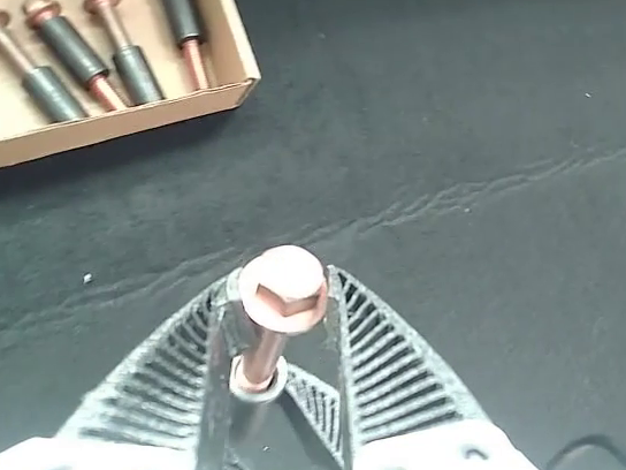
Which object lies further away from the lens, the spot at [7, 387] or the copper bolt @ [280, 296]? The spot at [7, 387] is deeper.
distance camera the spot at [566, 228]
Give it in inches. It's roughly 13.3 in from the lens.
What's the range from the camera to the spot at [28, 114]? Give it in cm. Maybe 24.0 cm.
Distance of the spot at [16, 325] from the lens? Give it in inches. Looks like 9.6 in.
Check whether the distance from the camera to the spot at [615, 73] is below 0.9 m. Yes
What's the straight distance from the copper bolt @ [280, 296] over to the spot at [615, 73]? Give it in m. That's roughly 0.354 m.
